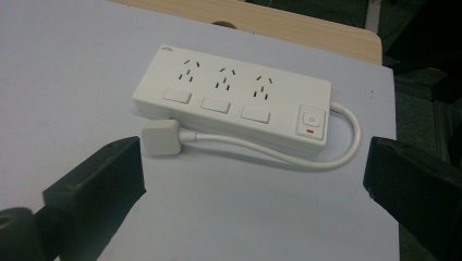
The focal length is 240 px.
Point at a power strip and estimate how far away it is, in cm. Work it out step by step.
Pixel: (264, 103)
Opposite edges: (143, 77), (327, 119)
Span in the image = √((327 − 143)² + (119 − 77)²) = 189 px
Actual span ≈ 21.0 cm
Depth = focal length × actual span ÷ span in the image = 240 × 21.0 ÷ 189 = 26.7 cm
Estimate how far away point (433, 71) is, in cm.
113.4
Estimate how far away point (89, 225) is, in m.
0.065
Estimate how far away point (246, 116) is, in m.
0.249
